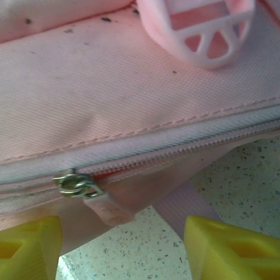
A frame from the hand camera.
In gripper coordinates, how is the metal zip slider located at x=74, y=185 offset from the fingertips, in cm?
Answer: 1.6 cm to the left, 2.7 cm up, 0.8 cm back
